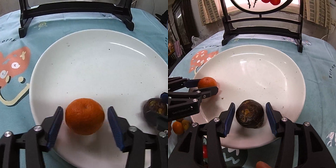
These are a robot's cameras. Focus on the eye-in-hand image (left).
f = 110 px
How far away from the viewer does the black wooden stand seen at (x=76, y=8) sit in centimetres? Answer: 27.4
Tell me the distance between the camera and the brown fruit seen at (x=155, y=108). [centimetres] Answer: 12.2
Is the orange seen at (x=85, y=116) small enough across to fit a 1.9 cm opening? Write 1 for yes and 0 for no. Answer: 0
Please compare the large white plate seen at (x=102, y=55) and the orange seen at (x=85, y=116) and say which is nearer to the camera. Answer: orange
